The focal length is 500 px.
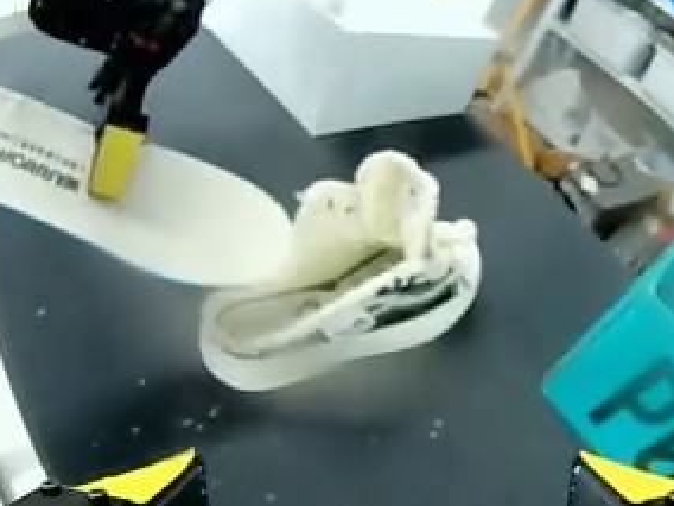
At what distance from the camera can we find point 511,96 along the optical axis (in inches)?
89.88

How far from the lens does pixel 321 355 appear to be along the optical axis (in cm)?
35.8

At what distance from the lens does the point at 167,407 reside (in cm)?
32.4

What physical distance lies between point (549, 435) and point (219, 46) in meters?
0.653

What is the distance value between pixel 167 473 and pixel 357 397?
0.294 m

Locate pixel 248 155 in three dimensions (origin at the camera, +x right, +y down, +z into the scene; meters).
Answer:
(-0.097, -0.105, 0.529)

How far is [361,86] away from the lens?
0.568 meters

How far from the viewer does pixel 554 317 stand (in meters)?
0.495

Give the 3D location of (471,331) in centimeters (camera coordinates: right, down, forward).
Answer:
(12.3, 7.2, 44.8)

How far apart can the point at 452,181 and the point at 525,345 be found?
0.781ft

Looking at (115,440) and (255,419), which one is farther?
(255,419)

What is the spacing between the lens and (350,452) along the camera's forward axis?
33.9 centimetres

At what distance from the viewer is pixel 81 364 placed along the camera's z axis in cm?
32.5

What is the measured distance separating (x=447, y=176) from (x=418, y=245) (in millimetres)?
271

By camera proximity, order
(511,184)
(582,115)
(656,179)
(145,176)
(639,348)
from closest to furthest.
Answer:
(145,176) < (639,348) < (511,184) < (656,179) < (582,115)

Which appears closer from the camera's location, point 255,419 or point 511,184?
point 255,419

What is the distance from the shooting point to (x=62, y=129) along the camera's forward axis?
251mm

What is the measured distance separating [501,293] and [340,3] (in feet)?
2.187

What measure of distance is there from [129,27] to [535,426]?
1.429ft

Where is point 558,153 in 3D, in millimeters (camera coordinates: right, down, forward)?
(1078, -508, 2270)

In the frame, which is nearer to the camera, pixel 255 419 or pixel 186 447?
pixel 186 447

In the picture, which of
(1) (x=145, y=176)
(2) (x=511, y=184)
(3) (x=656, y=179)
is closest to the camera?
(1) (x=145, y=176)

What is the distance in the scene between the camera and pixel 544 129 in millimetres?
2459
